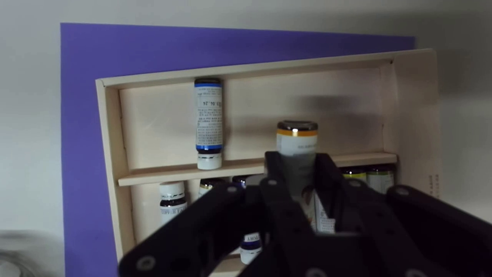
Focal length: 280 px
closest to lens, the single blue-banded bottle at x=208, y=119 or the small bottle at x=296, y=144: small bottle
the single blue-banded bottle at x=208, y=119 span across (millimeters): 22
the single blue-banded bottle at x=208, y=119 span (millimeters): 78
